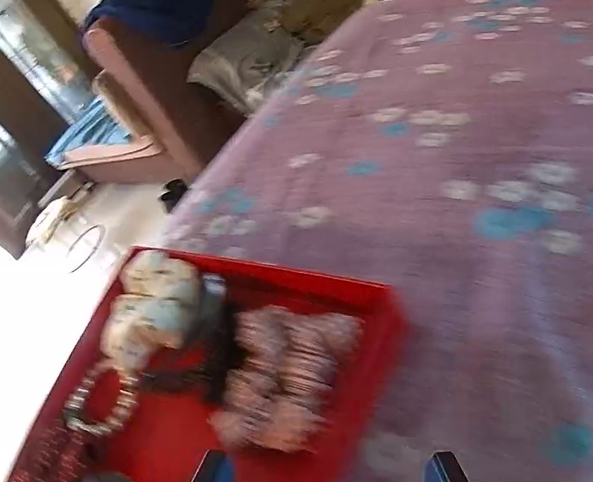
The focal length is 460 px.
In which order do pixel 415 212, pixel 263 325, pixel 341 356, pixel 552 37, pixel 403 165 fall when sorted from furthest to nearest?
pixel 552 37 → pixel 403 165 → pixel 415 212 → pixel 263 325 → pixel 341 356

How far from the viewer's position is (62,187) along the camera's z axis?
9.382ft

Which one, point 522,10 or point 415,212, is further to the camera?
point 522,10

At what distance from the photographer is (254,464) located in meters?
0.23

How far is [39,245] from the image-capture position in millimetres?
2203

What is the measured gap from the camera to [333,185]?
0.37m

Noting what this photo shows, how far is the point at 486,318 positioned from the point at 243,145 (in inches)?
12.46

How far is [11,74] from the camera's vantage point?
2.85m

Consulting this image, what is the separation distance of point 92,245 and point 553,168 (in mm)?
2507

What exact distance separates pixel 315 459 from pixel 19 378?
2344 millimetres

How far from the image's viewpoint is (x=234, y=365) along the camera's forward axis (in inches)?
10.15

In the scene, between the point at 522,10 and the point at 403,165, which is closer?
the point at 403,165

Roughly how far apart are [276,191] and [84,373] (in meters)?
0.22

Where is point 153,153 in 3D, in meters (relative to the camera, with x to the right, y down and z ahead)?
(-0.651, -0.420, 2.033)

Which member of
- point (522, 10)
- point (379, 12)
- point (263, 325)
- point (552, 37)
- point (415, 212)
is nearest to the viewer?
point (263, 325)

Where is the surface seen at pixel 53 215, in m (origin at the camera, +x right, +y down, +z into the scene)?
(-1.295, -0.195, 2.232)

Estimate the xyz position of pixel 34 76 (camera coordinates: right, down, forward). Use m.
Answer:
(-2.008, -1.380, 3.013)

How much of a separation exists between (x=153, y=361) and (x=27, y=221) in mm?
3454

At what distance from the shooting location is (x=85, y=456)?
260 mm

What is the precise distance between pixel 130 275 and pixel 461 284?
23.8 cm

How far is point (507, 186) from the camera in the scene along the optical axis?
11.17 inches

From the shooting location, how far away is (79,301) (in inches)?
82.53

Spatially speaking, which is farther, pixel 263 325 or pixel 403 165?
pixel 403 165
